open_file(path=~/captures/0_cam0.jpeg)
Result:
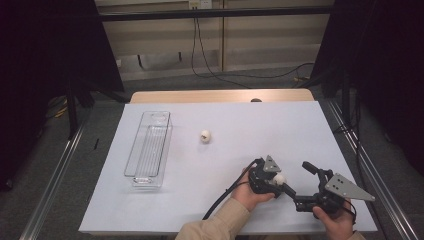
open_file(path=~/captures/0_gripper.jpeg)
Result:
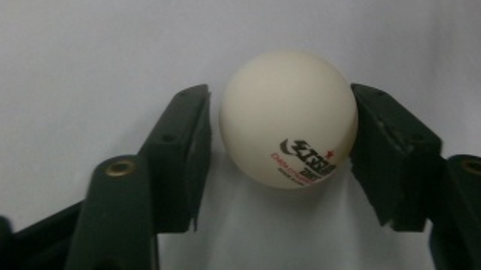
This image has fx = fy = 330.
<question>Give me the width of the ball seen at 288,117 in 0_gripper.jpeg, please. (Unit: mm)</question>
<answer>32 mm</answer>
